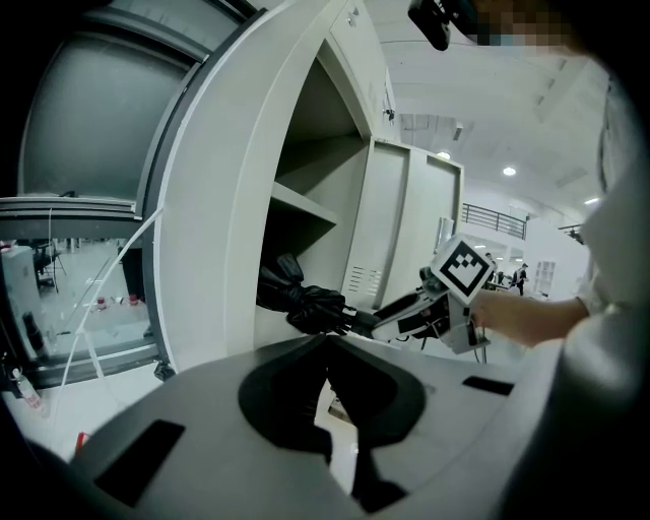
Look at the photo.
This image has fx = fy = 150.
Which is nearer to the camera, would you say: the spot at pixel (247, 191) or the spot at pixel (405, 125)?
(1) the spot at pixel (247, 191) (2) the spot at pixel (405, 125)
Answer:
1
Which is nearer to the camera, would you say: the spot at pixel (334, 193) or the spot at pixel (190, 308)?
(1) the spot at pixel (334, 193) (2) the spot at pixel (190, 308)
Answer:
2
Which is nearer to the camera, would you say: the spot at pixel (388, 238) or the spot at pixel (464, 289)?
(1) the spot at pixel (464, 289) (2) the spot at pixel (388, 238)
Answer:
1
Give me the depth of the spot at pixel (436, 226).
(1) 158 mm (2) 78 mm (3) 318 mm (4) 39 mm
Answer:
3
